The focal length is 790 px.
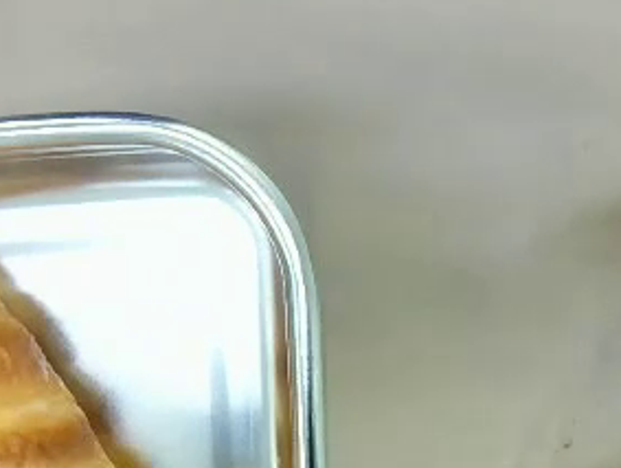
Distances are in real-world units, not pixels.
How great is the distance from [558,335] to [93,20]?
22.6 centimetres

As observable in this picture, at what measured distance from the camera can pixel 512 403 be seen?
1.030 feet

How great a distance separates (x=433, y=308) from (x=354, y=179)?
0.196 ft

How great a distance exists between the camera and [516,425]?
0.32 metres

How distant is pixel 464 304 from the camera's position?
311mm

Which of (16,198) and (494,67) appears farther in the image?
(494,67)

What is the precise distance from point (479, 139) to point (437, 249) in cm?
4.6

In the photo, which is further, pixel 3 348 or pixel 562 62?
pixel 562 62

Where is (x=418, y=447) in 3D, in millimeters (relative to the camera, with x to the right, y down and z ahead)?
(45, 87, 317)

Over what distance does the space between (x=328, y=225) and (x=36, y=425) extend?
17.8 centimetres

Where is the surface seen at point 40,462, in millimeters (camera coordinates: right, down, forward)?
(-54, 45, 148)

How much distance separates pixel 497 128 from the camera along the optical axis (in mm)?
305

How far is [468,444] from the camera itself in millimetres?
316

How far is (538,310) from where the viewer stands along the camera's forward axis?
1.018 ft

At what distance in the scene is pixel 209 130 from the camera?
307 millimetres

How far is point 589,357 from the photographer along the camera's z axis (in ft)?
1.02

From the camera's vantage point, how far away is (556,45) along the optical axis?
0.986 ft

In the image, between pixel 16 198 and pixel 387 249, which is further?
pixel 387 249

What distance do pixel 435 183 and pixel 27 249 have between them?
0.18 m

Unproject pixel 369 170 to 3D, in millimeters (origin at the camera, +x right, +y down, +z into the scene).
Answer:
(23, -25, 307)

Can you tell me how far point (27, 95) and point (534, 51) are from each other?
8.01 inches
